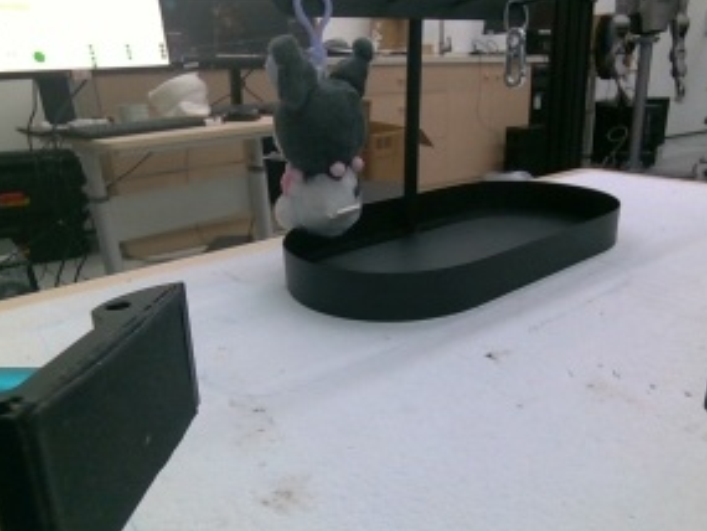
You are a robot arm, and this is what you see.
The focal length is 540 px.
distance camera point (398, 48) around 122.5 in
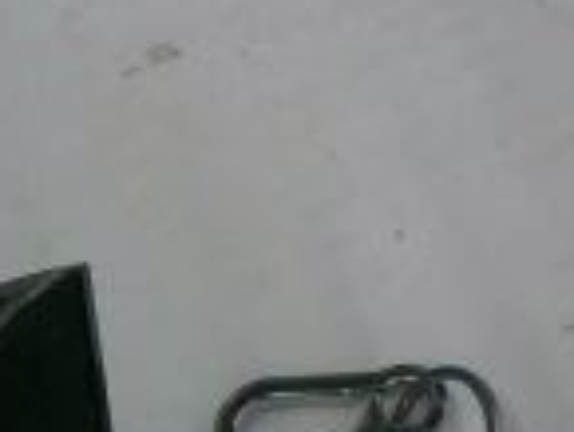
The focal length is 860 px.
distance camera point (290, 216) around 8.2 in
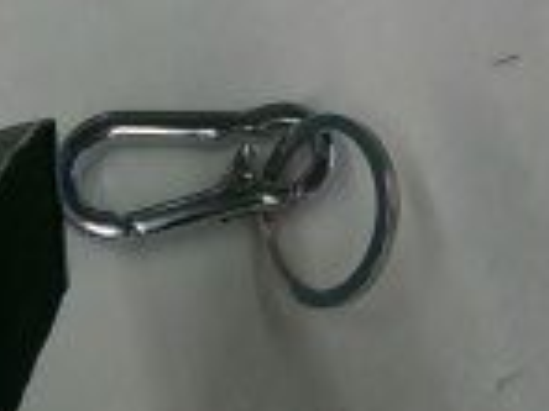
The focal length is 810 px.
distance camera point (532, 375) around 5.2 in
